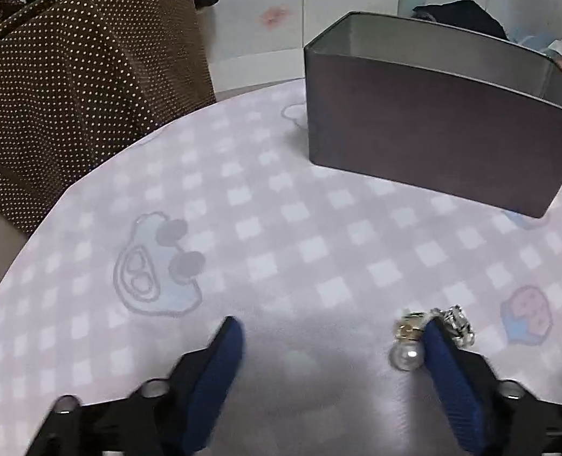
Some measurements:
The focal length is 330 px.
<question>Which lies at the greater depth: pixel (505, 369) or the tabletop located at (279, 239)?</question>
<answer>tabletop located at (279, 239)</answer>
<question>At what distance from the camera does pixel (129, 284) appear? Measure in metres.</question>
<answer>0.148</answer>
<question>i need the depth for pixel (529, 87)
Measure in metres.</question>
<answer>0.164</answer>
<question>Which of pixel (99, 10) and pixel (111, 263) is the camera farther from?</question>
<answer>pixel (99, 10)</answer>
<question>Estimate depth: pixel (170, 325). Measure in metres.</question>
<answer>0.132</answer>
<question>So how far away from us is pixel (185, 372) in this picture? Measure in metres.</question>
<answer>0.083</answer>
